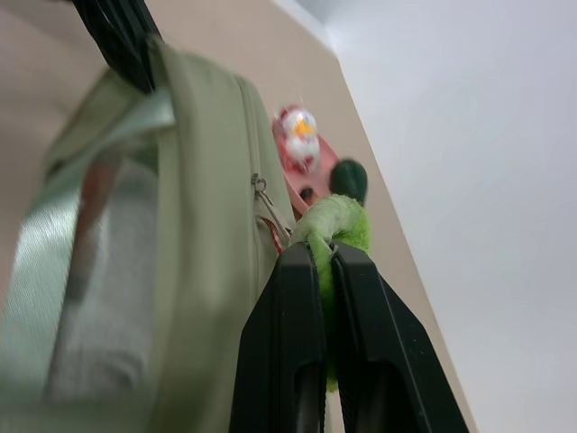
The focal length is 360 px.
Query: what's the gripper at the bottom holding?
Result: it's holding something fuzzy and light green between its black jaws.
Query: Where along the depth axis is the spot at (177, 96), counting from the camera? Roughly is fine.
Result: 15 centimetres.
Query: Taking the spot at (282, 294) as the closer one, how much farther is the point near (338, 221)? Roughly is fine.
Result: 3 centimetres.
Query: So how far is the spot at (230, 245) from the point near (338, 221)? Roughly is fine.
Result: 4 centimetres.
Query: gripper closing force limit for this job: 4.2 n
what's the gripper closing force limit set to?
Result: the gripper closing force limit is 4.2 n.
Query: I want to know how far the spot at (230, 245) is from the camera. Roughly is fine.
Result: 12 centimetres.
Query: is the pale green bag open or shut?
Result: open
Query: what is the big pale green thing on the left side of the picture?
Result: bag
